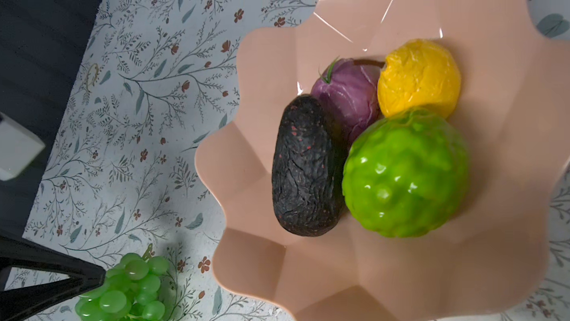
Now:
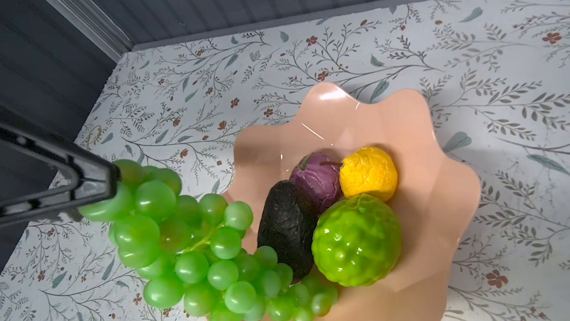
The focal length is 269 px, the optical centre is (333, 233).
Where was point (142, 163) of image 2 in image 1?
[143, 102]
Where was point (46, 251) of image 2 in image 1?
[61, 205]
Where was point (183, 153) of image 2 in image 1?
[185, 86]
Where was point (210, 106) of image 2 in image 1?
[210, 24]
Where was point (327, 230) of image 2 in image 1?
[364, 159]
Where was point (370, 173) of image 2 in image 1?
[425, 73]
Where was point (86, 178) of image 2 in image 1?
moved
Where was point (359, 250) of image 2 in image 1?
[412, 187]
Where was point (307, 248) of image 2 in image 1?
[337, 187]
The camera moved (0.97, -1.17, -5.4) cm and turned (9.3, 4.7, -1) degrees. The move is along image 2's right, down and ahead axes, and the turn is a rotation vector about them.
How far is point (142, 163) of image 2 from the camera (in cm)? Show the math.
In image 1: (143, 102)
Lens distortion: small, but non-square pixels can throw off triangulation
Depth ≈ 44.6 cm
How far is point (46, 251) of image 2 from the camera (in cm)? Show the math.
In image 1: (61, 205)
Lens distortion: small
With the camera's turn undone = (61, 205) rotated by (-9.3, -4.7, 1) degrees = (14, 243)
Disparity in x = 14 - 46 = -32 px
Pixels from centre = 14 - 333 = -319 px
Depth = (focal length × move right - pixels from centre × move ahead) / disparity = (269 × 0.97 - (-319) × (-5.4)) / (-32) = (260.93 - 1722.6) / (-32) = -1461.67 / (-32) = 45.7 cm
